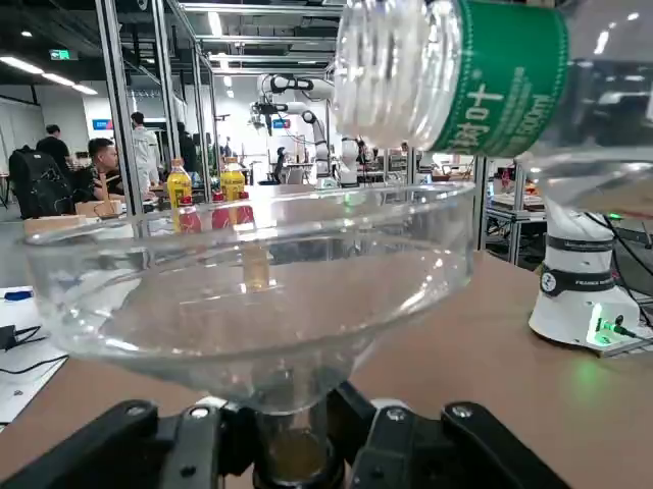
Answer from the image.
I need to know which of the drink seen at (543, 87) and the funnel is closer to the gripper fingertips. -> the funnel
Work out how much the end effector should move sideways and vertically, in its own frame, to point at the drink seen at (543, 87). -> right 9.0 cm, up 11.3 cm
